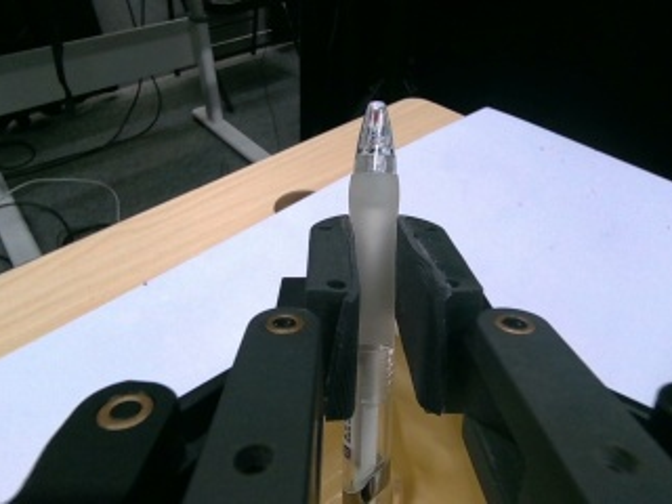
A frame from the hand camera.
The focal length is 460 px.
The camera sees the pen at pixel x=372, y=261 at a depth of 4 inches.
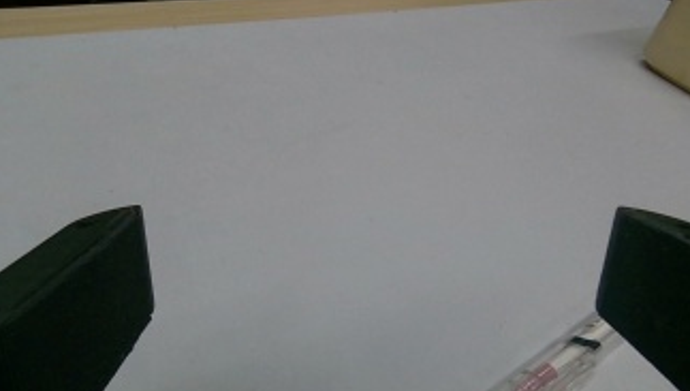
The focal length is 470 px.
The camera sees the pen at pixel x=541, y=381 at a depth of 7 inches.
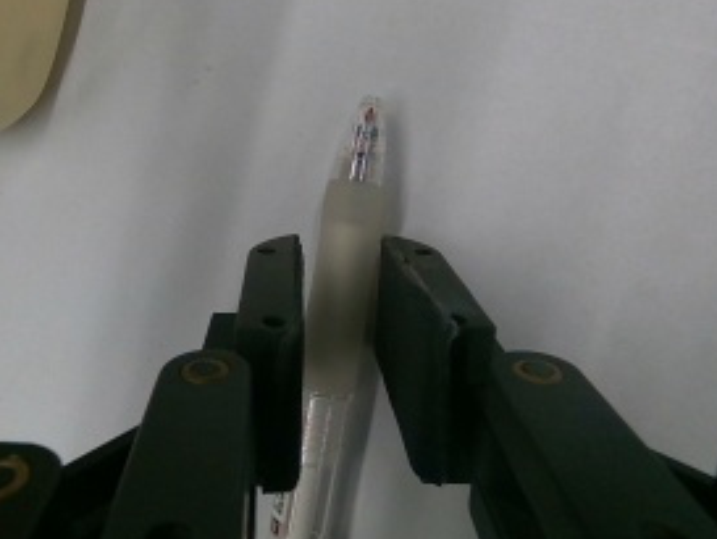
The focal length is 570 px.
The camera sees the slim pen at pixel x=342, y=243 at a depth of 4 inches.
